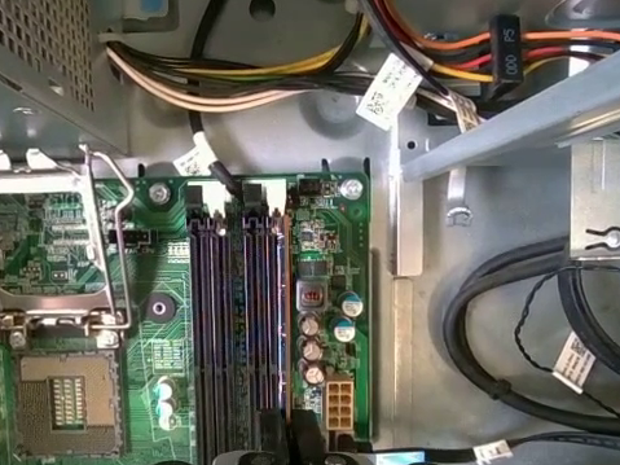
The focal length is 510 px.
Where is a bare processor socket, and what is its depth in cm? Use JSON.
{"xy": [67, 403], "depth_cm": 20.1}
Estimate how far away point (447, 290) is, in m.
0.210
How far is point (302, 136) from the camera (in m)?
0.201
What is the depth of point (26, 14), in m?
0.114
